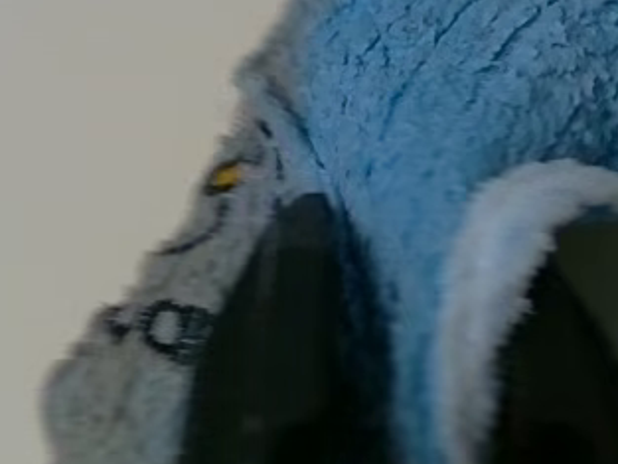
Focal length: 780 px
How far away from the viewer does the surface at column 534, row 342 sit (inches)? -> 3.4 in
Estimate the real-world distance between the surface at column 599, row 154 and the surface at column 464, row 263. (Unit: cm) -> 2.9 cm
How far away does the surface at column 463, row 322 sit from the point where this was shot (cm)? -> 9.2 cm
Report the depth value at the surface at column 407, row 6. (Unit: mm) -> 113 mm
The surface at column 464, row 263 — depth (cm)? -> 9.5 cm
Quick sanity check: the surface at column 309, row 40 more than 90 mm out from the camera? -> yes
